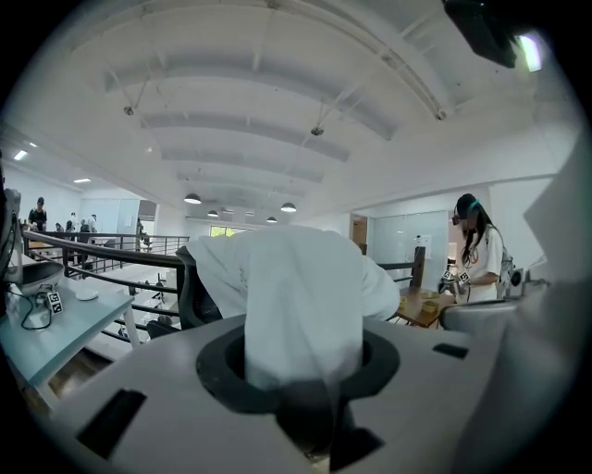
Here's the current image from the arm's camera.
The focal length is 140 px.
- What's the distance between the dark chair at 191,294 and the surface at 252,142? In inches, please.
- 170.6 inches
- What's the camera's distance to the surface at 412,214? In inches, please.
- 139.5 inches
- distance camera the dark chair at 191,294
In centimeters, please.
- 21.5 centimeters
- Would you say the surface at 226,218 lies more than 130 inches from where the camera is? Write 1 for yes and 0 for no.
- 1
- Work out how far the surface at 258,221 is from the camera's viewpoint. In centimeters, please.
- 748.8 centimeters
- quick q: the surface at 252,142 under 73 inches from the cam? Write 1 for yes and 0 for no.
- 0
